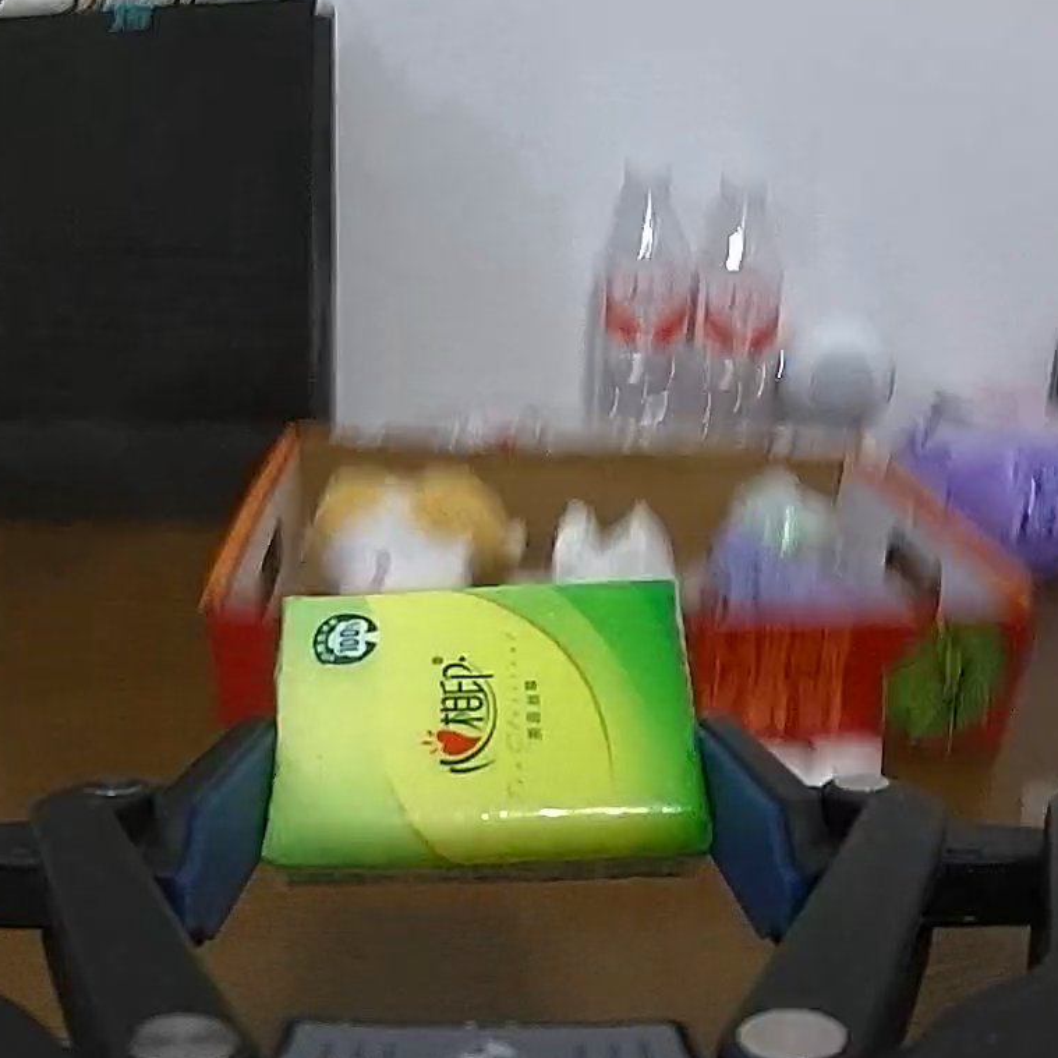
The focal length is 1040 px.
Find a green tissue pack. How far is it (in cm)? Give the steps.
Pixel: (484, 719)
Opposite edges: (276, 731), (696, 722)
Span in the image = sqrt((696 - 276)^2 + (731 - 722)^2) = 420 px
Actual span ≈ 5.9 cm
Depth = focal length * actual span / span in the image = 1040 * 5.9 / 420 = 14.6 cm
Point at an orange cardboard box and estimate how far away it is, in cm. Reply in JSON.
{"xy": [832, 678], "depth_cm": 37.7}
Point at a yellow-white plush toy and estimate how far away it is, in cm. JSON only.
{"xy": [414, 517], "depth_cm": 50.9}
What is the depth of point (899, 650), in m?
0.38
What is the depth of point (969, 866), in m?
0.09
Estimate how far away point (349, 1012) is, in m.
0.27
